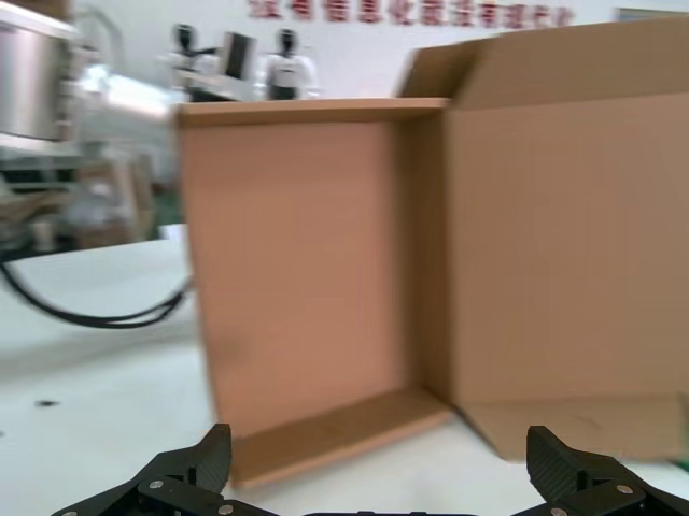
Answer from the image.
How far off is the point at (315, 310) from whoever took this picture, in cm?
About 32.7 centimeters.

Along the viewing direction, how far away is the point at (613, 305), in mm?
335 millimeters, roughly.

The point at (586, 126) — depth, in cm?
About 30.0 centimeters.

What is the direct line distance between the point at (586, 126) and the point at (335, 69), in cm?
434.4 centimeters or so.

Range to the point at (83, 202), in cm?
I'd say 170.4 centimeters.

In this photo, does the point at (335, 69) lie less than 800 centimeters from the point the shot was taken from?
Yes.

